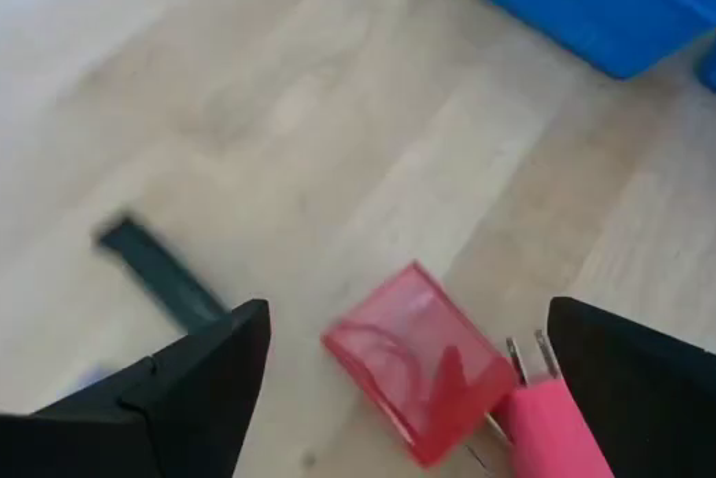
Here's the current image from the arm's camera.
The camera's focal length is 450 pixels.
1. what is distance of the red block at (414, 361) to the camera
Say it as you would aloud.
fifteen centimetres
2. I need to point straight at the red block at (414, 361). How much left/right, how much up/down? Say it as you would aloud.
right by one centimetre, down by four centimetres
